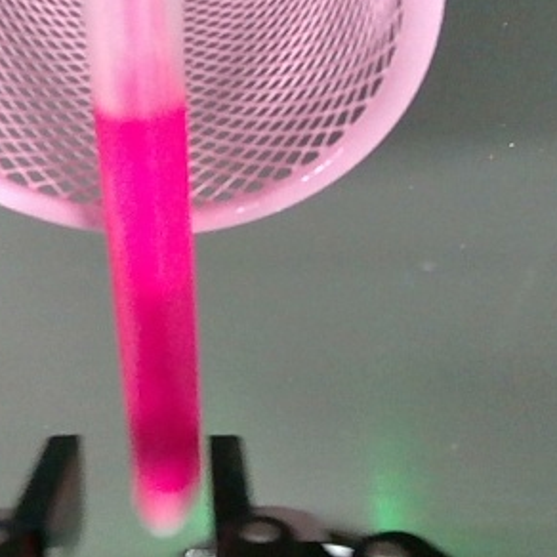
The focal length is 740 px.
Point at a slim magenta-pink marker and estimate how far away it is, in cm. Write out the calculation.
Position in the image: (149, 268)
Edge pixels: (101, 197), (190, 193)
Apparent size = √((190 - 101)² + (197 - 193)²) = 89 px
Physical size ≈ 1.3 cm
Depth = focal length × physical size / apparent size = 740 × 1.3 / 89 = 10.8 cm
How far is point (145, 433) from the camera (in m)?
0.14
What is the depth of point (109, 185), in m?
0.11
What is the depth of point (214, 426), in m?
0.43
